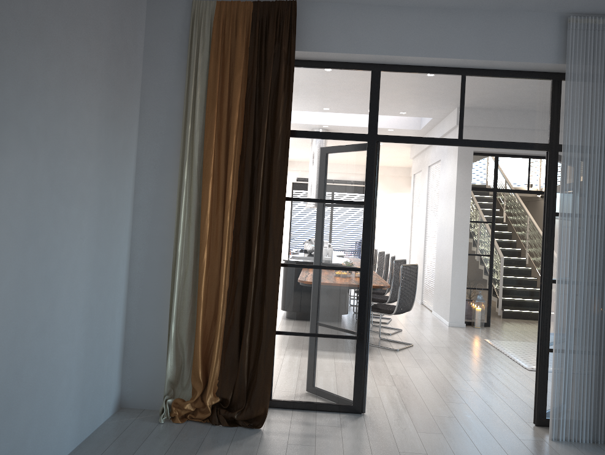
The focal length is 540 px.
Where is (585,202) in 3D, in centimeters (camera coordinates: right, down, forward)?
(203, -18, 388)

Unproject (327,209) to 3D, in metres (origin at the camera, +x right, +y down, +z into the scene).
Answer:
(0.19, -0.14, 4.22)

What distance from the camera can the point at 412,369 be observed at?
564 cm

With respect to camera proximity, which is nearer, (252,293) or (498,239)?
(252,293)

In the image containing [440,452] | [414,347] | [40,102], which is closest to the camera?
[40,102]

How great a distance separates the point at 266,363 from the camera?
3788mm

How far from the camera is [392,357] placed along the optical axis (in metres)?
6.13

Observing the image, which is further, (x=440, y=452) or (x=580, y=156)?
(x=580, y=156)

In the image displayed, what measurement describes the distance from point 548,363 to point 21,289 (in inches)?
144

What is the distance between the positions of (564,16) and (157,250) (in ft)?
11.3

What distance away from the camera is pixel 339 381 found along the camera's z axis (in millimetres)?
4219

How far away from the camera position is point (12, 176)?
2.46m

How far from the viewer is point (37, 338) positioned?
110 inches

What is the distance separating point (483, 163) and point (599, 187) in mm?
4713

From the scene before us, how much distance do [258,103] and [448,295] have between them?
5.55 meters

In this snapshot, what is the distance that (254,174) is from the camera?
3950 millimetres

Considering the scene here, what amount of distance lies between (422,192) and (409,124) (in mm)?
7097

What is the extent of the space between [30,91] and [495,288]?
8803 millimetres

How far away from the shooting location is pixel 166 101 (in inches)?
159

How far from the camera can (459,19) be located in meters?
3.96

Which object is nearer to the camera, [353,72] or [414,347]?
[353,72]

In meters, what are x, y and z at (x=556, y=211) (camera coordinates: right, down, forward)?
(1.95, -0.12, 4.15)

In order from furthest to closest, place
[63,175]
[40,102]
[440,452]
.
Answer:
[440,452]
[63,175]
[40,102]
